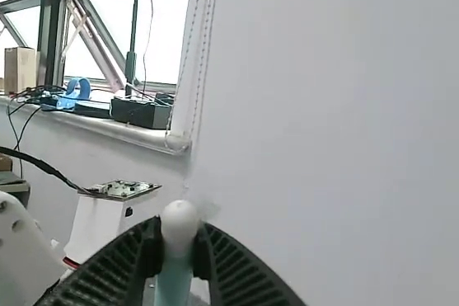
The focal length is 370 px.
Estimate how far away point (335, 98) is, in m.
0.478
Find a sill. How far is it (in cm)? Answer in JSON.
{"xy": [90, 127], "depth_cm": 83.3}
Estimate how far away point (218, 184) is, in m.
0.613
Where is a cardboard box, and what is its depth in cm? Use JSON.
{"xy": [21, 70], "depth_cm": 117.7}
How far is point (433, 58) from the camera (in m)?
0.407
